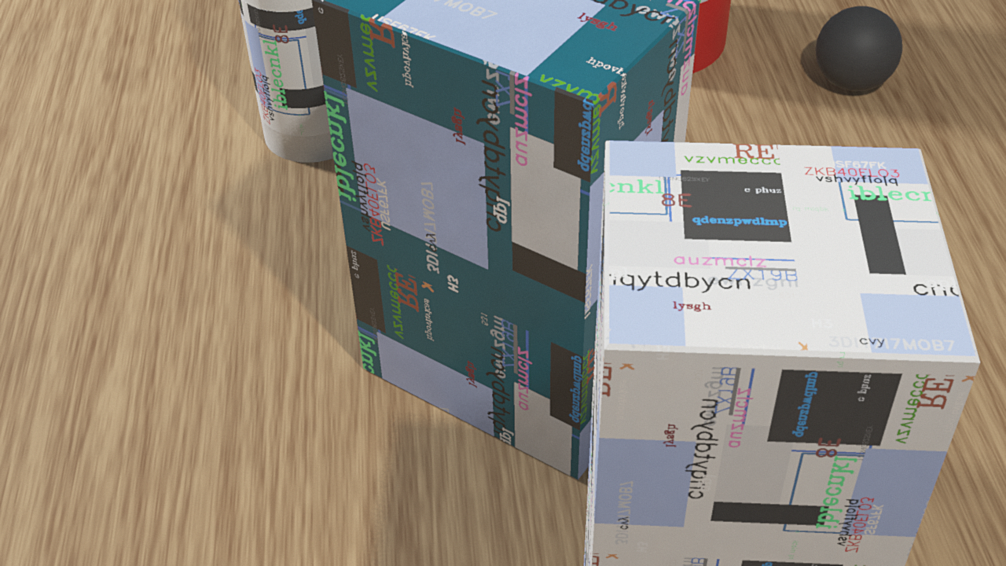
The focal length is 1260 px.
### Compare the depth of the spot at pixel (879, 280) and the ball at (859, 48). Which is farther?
The ball at (859, 48)

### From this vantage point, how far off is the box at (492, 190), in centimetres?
37.4 centimeters

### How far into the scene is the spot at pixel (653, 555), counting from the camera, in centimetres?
27.2 centimeters

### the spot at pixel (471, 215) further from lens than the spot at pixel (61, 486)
No

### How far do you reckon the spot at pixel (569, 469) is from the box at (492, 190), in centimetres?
11.8 centimeters

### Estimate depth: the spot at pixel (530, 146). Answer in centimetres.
35.2 centimeters

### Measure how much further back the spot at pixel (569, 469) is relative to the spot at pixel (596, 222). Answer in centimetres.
7.9 centimeters

